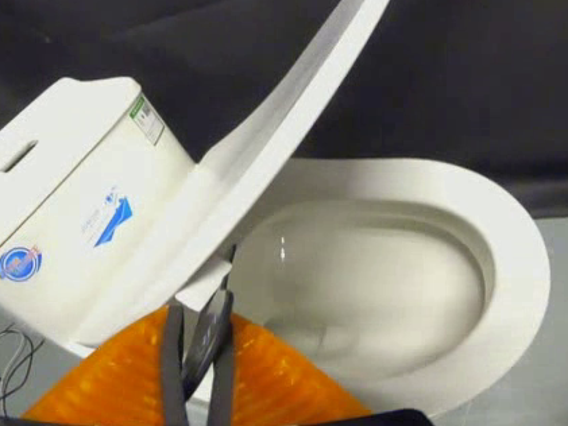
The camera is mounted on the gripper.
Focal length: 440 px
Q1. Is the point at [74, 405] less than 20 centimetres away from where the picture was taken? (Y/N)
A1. Y

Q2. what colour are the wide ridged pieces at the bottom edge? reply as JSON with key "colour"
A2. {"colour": "orange"}

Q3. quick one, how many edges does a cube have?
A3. 12 edges

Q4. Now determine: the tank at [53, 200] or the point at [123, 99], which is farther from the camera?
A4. point at [123, 99]

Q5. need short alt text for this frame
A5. A toilet seen from a gripper's camera, with a dark backdrop behind it.

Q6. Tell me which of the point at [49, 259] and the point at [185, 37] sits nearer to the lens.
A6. point at [49, 259]

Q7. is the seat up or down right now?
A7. The seat is up, tilted above the bowl.

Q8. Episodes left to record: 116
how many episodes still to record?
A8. 116 episodes

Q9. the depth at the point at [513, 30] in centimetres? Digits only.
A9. 54.2

